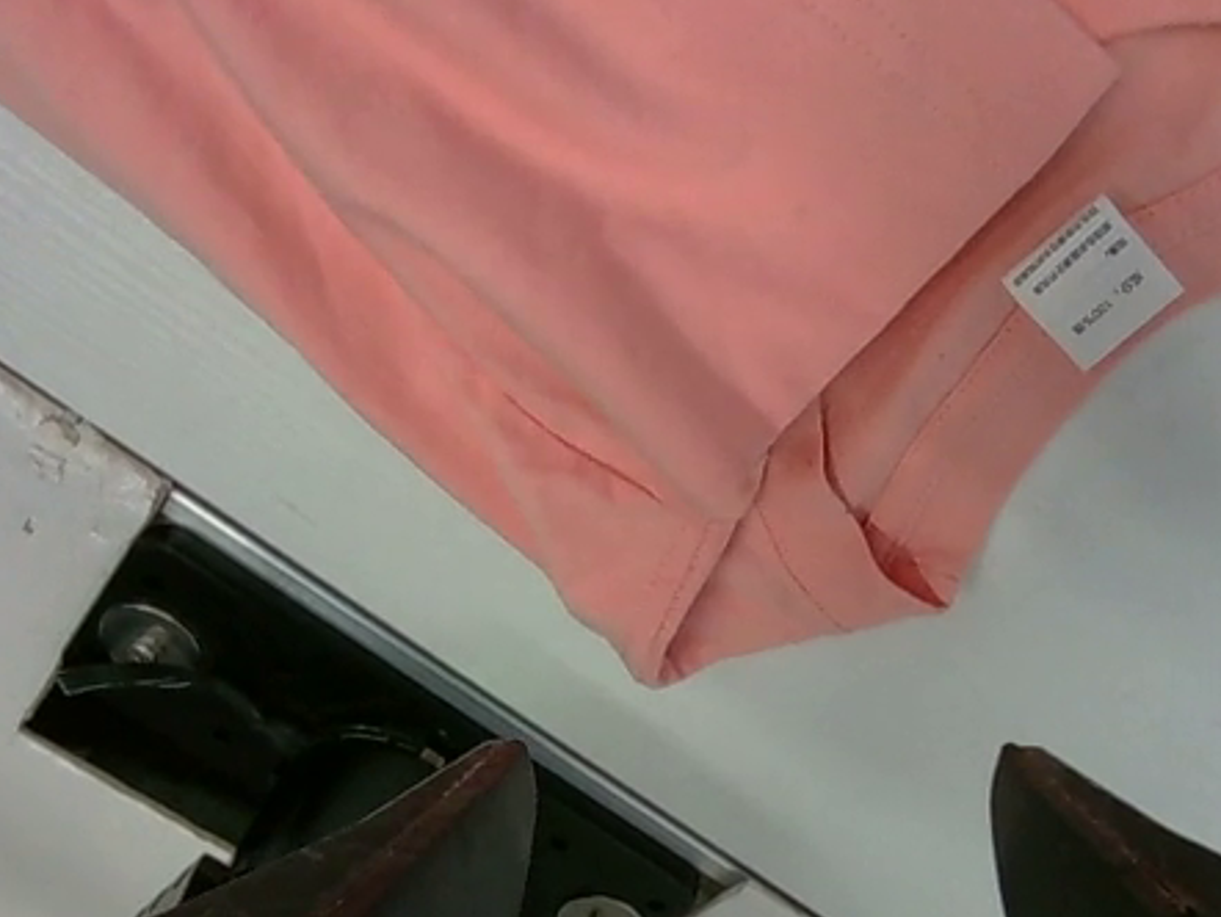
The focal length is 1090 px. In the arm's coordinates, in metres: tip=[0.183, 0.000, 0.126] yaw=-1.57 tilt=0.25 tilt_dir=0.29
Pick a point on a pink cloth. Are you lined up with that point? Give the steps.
Pink cloth: pixel (647, 233)
Going straight down, the gripper lands at: (803, 390)
Gap right in the picture ≈ -0.034 m
Gap up in the picture ≈ 0.035 m
Picture right, in the arm's axes = (cos(yaw), sin(yaw)) = (cos(-1.57), sin(-1.57)) = (0.001, -1.000)
Picture up, in the arm's axes = (-sin(yaw), cos(yaw)) = (1.000, 0.001)
Move = gap right × picture right + gap up × picture up = -0.034 × (0.001, -1.000) + 0.035 × (1.000, 0.001) = (0.035, 0.034) m
Goal = tip + move = (0.183, 0.000) + (0.035, 0.034) = (0.218, 0.034) m
Length of the move = √(0.035² + 0.034²) = 0.049 m
Lined up (within 0.02 m)? 0.049 ≥ 0.02, so no
